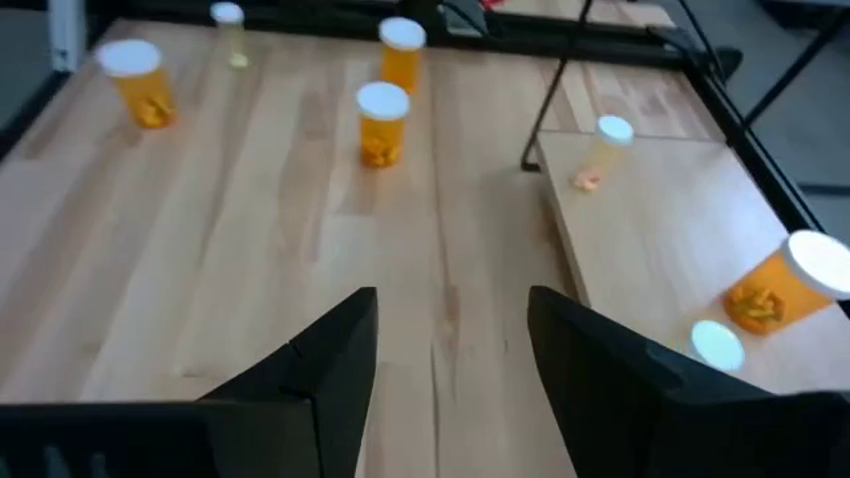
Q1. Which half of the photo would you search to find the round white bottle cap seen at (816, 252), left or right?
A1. Right

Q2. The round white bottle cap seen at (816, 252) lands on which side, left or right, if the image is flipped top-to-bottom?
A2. Right

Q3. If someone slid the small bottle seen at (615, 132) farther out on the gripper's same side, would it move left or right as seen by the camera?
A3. Right

